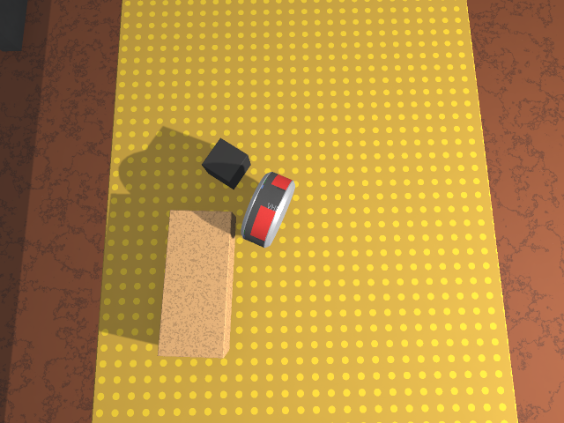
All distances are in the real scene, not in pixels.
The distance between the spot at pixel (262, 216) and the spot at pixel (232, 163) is 3.6 inches.
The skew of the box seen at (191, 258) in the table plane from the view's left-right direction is 88°.
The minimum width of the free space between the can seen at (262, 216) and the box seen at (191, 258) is 0.5 inches.
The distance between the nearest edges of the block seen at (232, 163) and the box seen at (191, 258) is 1.4 inches.
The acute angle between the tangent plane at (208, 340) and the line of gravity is 90°.
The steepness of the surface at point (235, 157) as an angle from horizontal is 0°.
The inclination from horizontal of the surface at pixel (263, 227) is 37°.
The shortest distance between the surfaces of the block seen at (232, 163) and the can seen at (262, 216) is 1.4 inches.
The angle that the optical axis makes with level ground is 80°.
